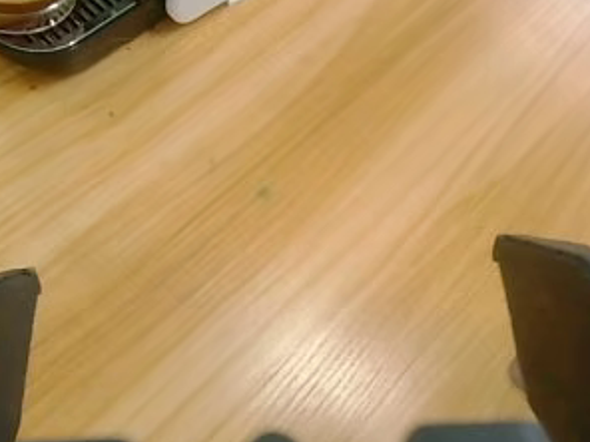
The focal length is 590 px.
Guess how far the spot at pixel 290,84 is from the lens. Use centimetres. 37.6 cm.
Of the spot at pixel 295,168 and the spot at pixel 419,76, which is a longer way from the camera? The spot at pixel 419,76.
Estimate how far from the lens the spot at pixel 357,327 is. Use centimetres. 31.4 cm.
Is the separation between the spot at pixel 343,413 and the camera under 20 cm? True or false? False.
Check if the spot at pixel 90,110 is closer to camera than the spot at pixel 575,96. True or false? True.
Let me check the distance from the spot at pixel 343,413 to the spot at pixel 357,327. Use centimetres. 4.7 cm.
